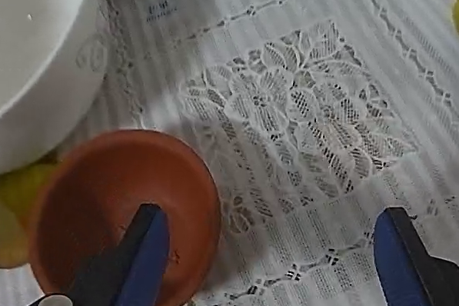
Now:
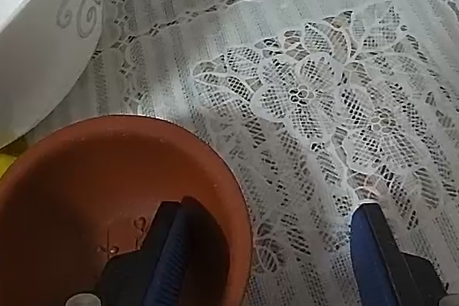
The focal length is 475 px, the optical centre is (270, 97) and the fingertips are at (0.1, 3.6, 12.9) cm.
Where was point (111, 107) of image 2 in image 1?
[119, 120]
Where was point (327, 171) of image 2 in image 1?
[283, 154]
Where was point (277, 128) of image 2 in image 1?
[245, 126]
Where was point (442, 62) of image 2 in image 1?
[373, 65]
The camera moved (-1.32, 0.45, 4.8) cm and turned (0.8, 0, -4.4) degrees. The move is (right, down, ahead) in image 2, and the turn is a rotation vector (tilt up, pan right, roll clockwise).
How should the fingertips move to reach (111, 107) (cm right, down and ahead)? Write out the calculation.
Same point in image 1: (119, 120)
Lens distortion: small
Corrected for the turn = (119, 120) rotated by (-0.8, 0, 4.4) degrees = (117, 115)
Disparity in y = 115 - 107 = 8 px, too small to triangulate
Depth ≈ 15.7 cm
Right of the camera ≈ -5.5 cm
Down from the camera ≈ 0.4 cm
From the fingertips = (right, down, depth) - fingertips = (-5.5, 0.4, 15.7) - (0.1, 3.6, 12.9) = (-5.6, -3.2, 2.8) cm
Between the fingers? no
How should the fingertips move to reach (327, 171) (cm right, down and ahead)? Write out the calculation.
Same point in image 1: (283, 154)
Lens distortion: small
Corrected for the turn = (283, 154) rotated by (-0.8, 0, 4.4) degrees = (278, 162)
Disparity in x = 278 - 327 = -49 px
Pixels from centre = 278 - 270 = 8 px
Depth = (focal length × move right - pixels from centre × move ahead) / disparity = (475 × (-1.32) - 8 × 4.8) / (-49) = (-627 - 38.4) / (-49) = -665.4 / (-49) = 13.6 cm
Right of the camera = (x - centre x) × depth / focal length = (327 - 270) × 13.6 / 475 = 1.6 cm
Down from the camera = (y - centre y) × depth / focal length = (171 - 97) × 13.6 / 475 = 2.1 cm
From the fingertips = (right, down, depth) - fingertips = (1.6, 2.1, 13.6) - (0.1, 3.6, 12.9) = (1.5, -1.5, 0.7) cm
Between the fingers? maybe
